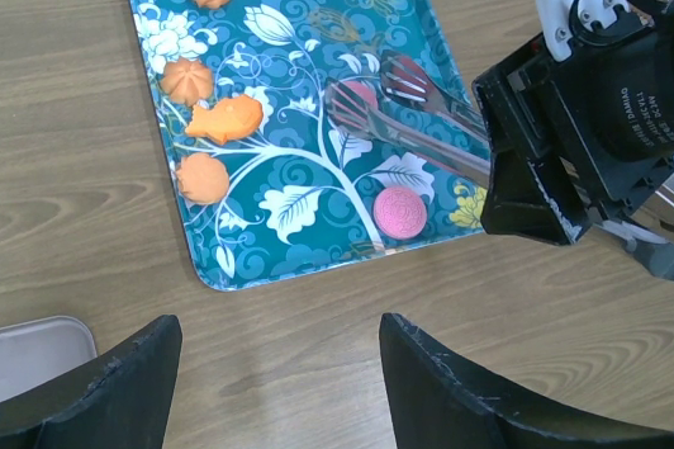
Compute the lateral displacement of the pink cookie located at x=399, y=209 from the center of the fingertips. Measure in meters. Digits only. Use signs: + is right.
0.095

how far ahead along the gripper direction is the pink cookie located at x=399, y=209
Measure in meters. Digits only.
0.206

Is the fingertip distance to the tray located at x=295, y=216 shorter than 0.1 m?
Nope

